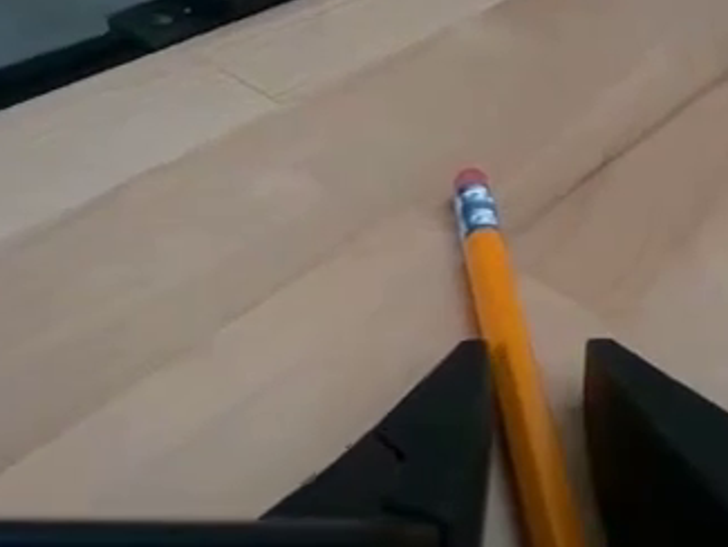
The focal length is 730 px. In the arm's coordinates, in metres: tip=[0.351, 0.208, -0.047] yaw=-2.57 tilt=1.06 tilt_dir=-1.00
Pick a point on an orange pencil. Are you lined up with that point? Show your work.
Orange pencil: pixel (516, 366)
Spot straight below the gripper: (532, 370)
Offset right in the image ≈ -0.003 m
Offset up in the image ≈ -0.003 m
Image right, in the arm's axes = (cos(yaw), sin(yaw)) = (cos(-2.57), sin(-2.57)) = (-0.841, -0.541)
Image up, in the arm's axes = (-sin(yaw), cos(yaw)) = (0.541, -0.841)
Move = offset right * image right + offset up * image up = -0.003 * (-0.841, -0.541) + (-0.003) * (0.541, -0.841) = (0.001, 0.004) m
Target = tip + move = (0.351, 0.208) + (0.001, 0.004) = (0.352, 0.212) m
Length of the move = sqrt(0.001^2 + 0.004^2) = 0.004 m
Lined up (within 0.02 m)? 0.004 < 0.02, so yes
